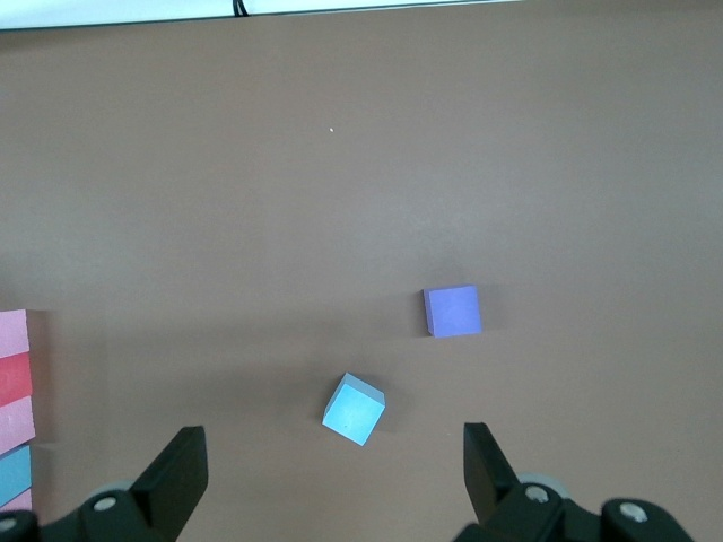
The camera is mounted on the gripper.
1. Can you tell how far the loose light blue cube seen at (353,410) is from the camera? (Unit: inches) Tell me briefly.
Maybe 21.7 inches.
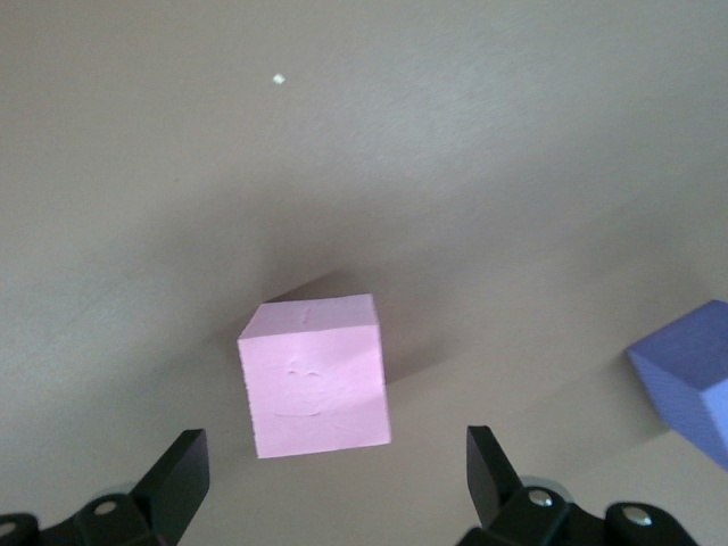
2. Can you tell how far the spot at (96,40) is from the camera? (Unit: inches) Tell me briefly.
Maybe 8.7 inches.
